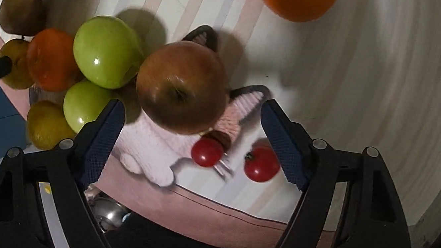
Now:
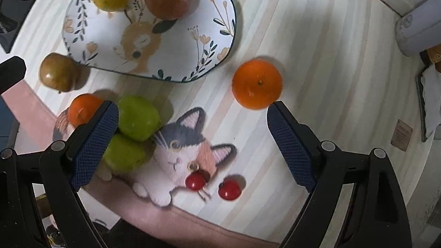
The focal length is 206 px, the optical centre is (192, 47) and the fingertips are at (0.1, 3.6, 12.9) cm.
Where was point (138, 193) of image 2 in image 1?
[128, 167]
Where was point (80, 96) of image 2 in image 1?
[40, 32]
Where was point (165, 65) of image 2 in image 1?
out of view
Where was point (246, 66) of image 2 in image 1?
out of view
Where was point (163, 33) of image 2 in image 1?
out of view
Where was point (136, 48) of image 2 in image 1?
out of view
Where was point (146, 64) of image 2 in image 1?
out of view
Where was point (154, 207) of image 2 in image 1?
[151, 188]
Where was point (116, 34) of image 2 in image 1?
out of view
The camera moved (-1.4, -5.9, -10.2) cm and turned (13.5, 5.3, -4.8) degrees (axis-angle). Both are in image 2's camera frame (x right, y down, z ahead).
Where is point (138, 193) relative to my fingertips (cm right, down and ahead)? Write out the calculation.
Match in image 1: (128, 167)
Lens distortion: large, but it mostly cancels out here
Without the rotation = (128, 167) rotated by (-13.5, -5.3, 4.8) degrees = (76, 243)
Shift in x = 76 - 138 = -62 px
Pixels from centre = 76 - 192 = -116 px
Depth = (focal length * move right - pixels from centre * move ahead) / shift = (206 * (-1.4) - (-116) * (-10.2)) / (-62) = (-288.4 - 1183.2) / (-62) = -1471.6 / (-62) = 23.7 cm
Right of the camera: about -7.9 cm
Down from the camera: about 21.2 cm
From the fingertips = (right, down, depth) - fingertips = (-7.9, 21.2, 23.7) - (0.1, 3.6, 12.9) = (-8.0, 17.6, 10.8) cm
Between the fingers? no
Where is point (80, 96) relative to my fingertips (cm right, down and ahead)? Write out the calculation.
Match in image 1: (40, 32)
Lens distortion: too large to triangulate
Estimated depth: about 25.3 cm
Right of the camera: about -15.6 cm
Down from the camera: about 6.9 cm
From the fingertips = (right, down, depth) - fingertips = (-15.6, 6.9, 25.3) - (0.1, 3.6, 12.9) = (-15.7, 3.3, 12.4) cm
Between the fingers? no
